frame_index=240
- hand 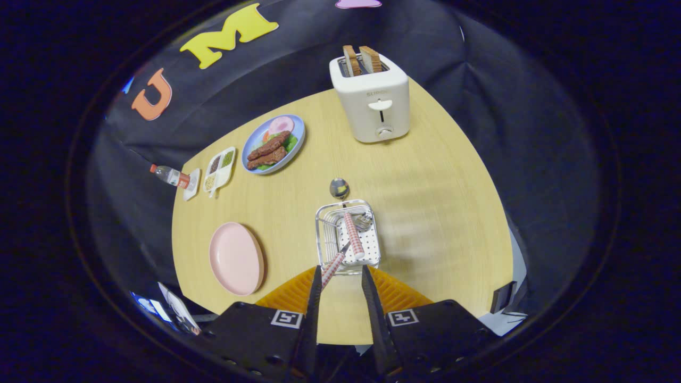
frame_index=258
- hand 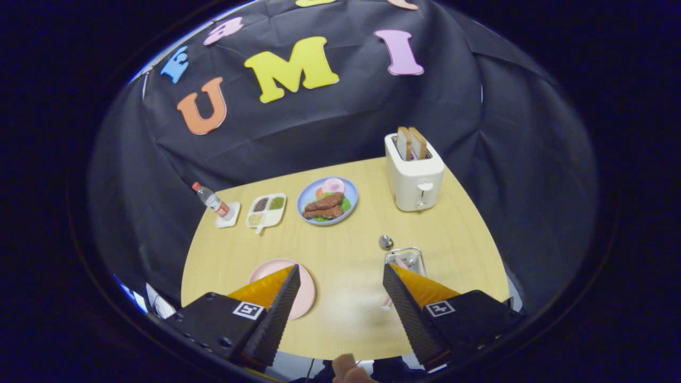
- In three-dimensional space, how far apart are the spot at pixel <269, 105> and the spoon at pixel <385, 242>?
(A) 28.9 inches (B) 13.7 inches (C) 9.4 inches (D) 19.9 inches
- A
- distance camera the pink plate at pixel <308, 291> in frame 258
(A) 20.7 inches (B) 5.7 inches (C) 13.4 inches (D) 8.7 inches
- C
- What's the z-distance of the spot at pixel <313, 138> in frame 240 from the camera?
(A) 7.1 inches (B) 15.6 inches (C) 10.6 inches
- B
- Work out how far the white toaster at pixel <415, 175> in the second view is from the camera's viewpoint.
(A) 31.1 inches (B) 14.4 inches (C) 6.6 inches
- B
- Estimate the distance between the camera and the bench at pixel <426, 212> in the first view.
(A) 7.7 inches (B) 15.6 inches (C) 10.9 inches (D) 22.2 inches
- C
